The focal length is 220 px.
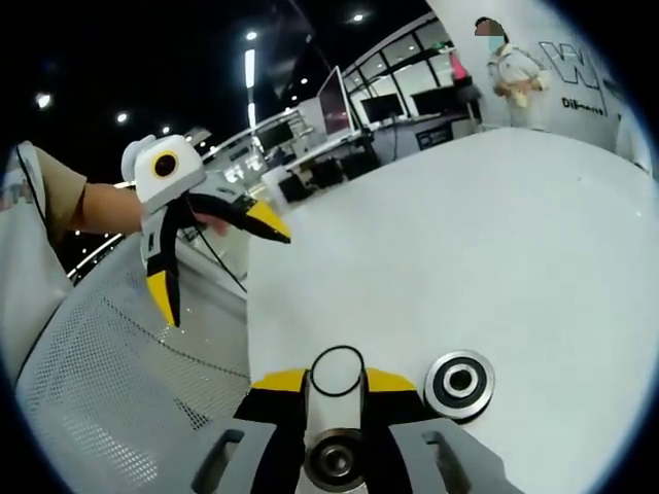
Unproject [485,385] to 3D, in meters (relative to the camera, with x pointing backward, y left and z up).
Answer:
(-0.081, -0.082, -0.066)

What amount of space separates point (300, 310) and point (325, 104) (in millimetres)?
815

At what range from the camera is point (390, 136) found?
178.8cm

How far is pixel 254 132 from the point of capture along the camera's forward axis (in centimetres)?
363.7

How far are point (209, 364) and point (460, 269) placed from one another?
328mm

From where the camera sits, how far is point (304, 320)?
0.680ft

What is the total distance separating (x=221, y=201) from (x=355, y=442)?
0.216 meters

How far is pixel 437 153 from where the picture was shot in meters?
0.515

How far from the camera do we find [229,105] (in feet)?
9.068

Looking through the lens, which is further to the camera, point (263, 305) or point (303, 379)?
point (263, 305)

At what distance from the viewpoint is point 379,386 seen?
0.281 feet

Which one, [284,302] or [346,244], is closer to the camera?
[284,302]

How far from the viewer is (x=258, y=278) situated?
316mm

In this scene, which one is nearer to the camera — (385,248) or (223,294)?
(385,248)

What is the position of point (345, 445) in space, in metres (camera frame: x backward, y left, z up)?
(-0.085, -0.007, -0.098)

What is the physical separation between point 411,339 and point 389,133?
7.014 feet

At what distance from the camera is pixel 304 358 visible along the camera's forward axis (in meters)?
0.170

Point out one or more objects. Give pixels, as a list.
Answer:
- ring (314, 372)
